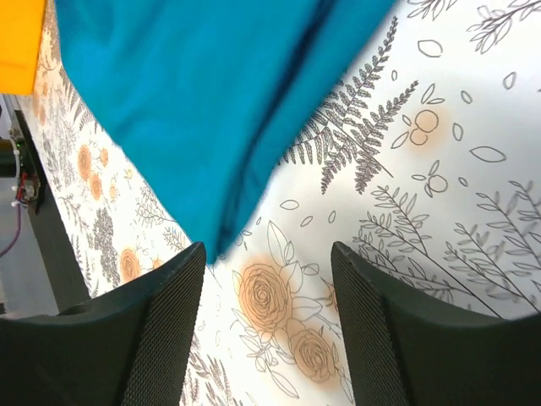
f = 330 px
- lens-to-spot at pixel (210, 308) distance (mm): 225
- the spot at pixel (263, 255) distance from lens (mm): 188
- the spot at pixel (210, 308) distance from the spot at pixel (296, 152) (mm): 124
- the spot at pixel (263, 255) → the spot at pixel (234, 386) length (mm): 95
